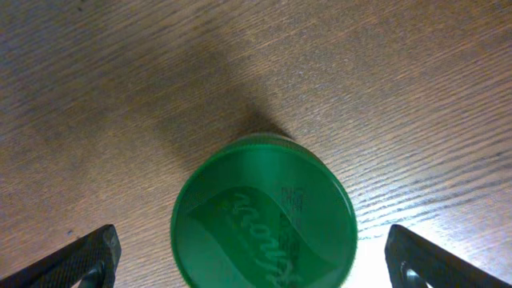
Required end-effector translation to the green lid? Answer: 4 mm right, 7 mm up, 2 mm back.
